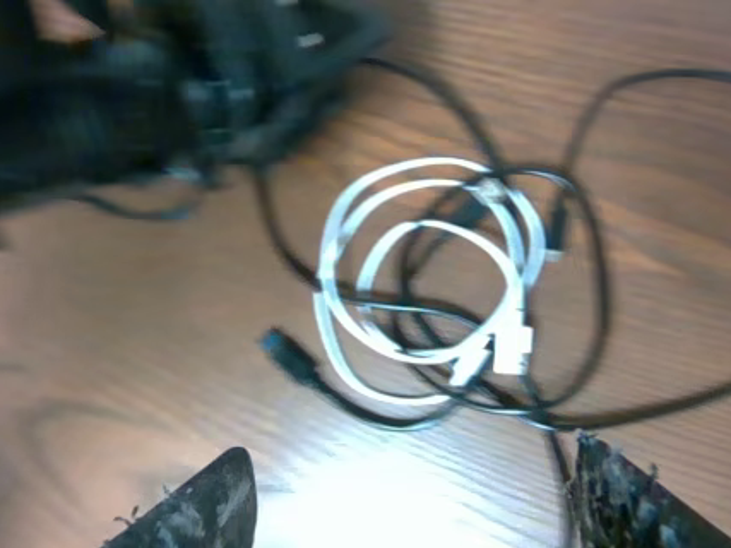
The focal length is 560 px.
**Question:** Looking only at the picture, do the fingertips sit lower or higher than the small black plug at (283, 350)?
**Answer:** lower

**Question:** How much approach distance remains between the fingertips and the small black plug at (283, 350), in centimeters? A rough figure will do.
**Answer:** 22

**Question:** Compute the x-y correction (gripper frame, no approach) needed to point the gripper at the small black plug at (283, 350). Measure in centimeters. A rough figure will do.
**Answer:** 7 to the left, 9 down

